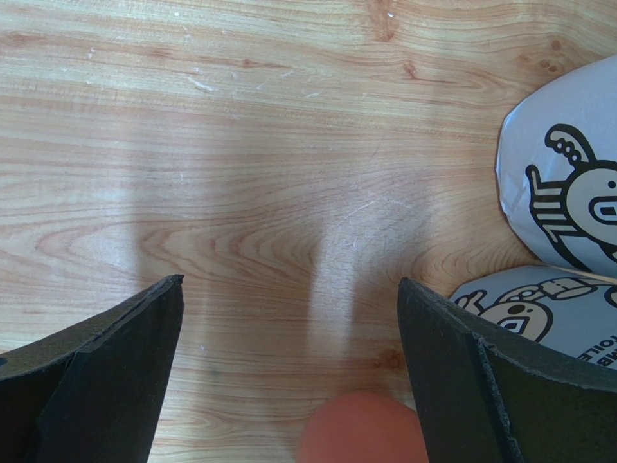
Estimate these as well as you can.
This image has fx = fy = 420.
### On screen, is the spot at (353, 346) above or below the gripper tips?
below

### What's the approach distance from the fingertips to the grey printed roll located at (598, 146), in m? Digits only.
0.04

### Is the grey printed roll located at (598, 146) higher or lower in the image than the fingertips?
higher

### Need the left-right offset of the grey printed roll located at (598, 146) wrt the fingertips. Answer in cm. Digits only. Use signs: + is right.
11

